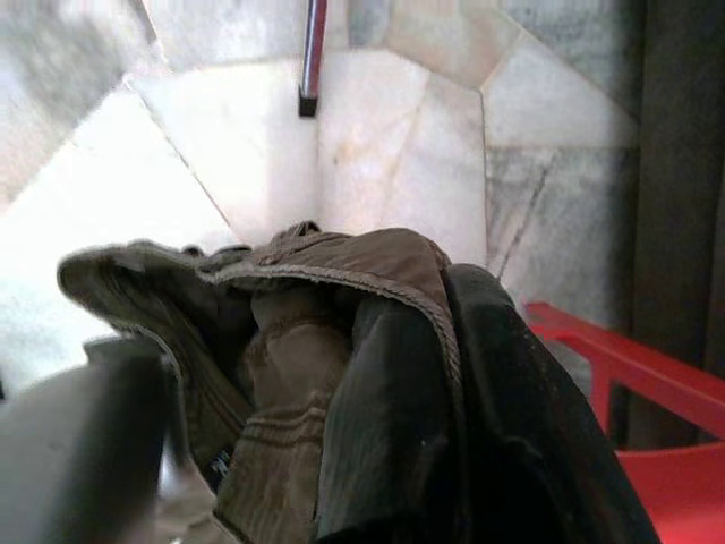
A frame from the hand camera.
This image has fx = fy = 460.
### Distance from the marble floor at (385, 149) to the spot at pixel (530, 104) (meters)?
Straight line: 0.237 meters.

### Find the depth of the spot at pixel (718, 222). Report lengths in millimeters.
483 millimeters, roughly.

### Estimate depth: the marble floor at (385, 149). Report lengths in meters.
Around 0.633 meters.

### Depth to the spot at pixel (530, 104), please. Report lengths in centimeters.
It's roughly 67.8 centimeters from the lens.

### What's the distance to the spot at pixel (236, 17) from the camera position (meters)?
The spot at pixel (236, 17) sits about 0.570 meters away.

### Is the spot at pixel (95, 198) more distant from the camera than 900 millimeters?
No.

